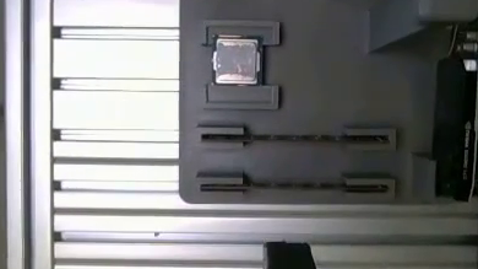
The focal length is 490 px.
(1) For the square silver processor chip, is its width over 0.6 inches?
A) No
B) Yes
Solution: B
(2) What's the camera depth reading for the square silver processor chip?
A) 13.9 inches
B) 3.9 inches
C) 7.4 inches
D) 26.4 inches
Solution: A
